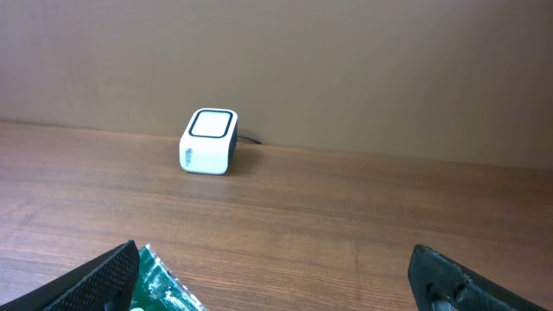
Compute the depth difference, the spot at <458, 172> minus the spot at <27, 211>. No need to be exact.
about 17 centimeters

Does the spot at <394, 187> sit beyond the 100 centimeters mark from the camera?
no

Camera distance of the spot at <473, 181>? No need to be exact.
about 53 centimeters

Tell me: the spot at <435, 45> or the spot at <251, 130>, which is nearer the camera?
the spot at <435, 45>

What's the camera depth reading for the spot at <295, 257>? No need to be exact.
about 34 centimeters

